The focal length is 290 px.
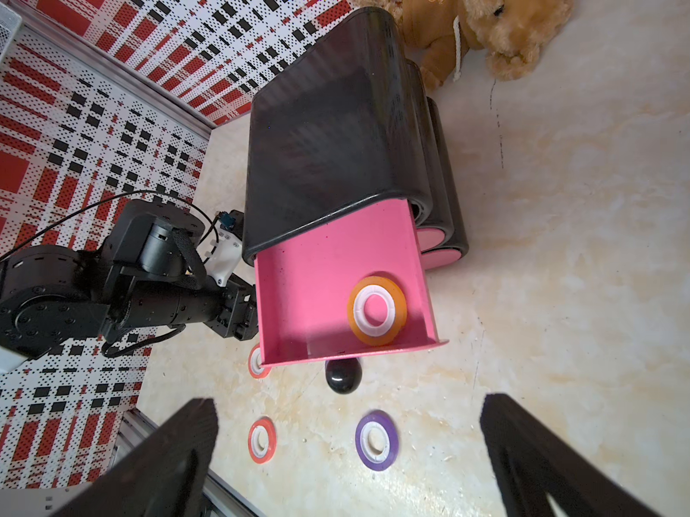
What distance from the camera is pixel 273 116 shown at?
32.0 cm

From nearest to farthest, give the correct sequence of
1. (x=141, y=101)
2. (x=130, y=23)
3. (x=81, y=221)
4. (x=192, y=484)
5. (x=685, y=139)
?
(x=192, y=484)
(x=685, y=139)
(x=130, y=23)
(x=81, y=221)
(x=141, y=101)

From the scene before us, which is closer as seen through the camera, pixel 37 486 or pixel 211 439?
pixel 211 439

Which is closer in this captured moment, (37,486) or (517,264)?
(517,264)

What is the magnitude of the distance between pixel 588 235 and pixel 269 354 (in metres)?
0.334

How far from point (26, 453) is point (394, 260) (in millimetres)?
825

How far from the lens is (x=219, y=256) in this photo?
388mm

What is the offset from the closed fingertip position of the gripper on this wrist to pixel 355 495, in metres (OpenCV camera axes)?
(0.012, 0.214, 0.254)

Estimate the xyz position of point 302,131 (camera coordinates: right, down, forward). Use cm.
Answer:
(-4.2, -11.7, 28.3)

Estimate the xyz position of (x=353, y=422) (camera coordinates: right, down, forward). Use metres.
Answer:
(0.011, 0.195, 0.374)

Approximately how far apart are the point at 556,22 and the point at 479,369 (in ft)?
1.204

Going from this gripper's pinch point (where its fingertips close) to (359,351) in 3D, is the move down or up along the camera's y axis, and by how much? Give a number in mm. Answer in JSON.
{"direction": "down", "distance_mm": 22}

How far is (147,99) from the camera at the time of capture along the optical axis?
2.418 feet

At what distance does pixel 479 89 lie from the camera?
392 mm

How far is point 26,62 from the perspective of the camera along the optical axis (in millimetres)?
571

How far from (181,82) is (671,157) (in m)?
0.903

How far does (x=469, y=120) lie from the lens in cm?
38.8

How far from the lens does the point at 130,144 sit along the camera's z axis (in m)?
0.720

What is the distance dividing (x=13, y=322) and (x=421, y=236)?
1.131ft

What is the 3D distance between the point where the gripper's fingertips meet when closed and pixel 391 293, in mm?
154

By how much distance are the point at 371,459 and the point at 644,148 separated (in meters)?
0.417

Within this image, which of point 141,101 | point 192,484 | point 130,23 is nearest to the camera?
point 192,484

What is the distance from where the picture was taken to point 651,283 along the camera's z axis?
252 millimetres

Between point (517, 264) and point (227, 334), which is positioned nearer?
point (517, 264)

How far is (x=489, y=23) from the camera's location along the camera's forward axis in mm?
332

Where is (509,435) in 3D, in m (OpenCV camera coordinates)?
(0.048, 0.048, 0.085)

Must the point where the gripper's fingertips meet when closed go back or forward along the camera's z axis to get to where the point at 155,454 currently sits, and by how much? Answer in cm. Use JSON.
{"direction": "back", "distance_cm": 2.2}
